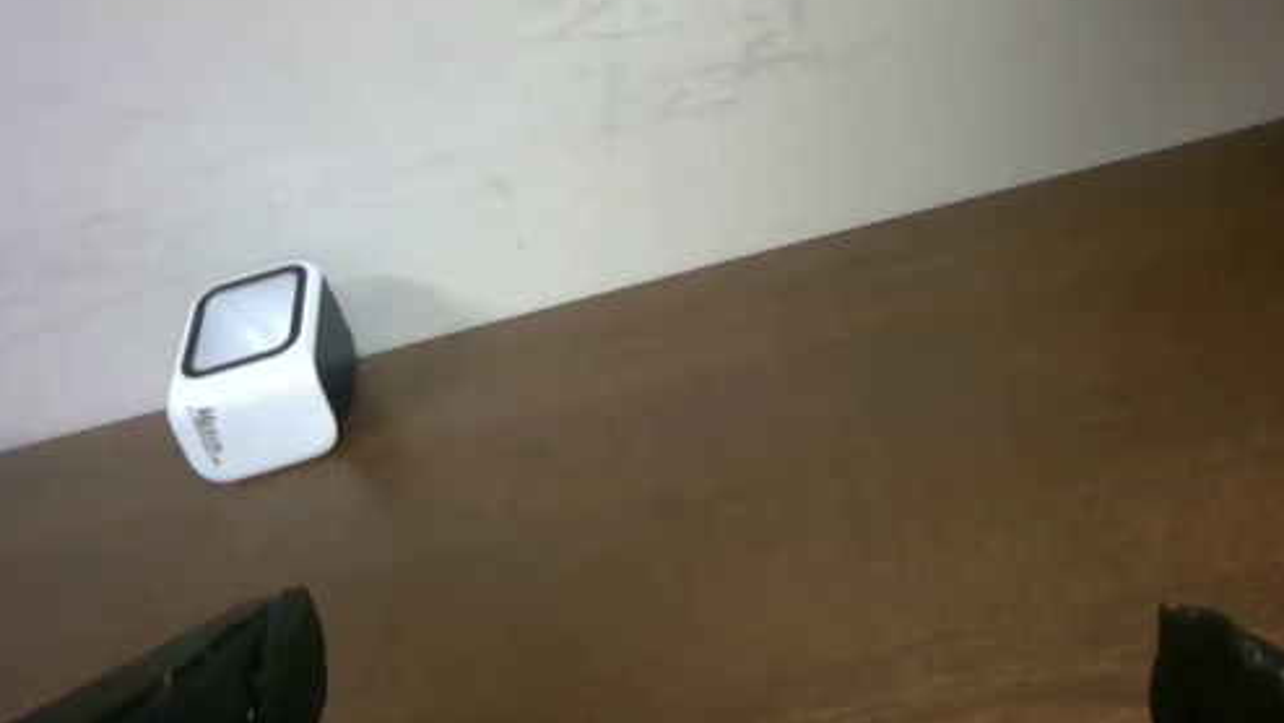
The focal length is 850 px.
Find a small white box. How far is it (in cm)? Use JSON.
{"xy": [266, 360], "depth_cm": 50.0}
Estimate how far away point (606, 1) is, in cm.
54.7
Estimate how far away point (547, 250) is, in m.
0.619
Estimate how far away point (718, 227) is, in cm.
62.6
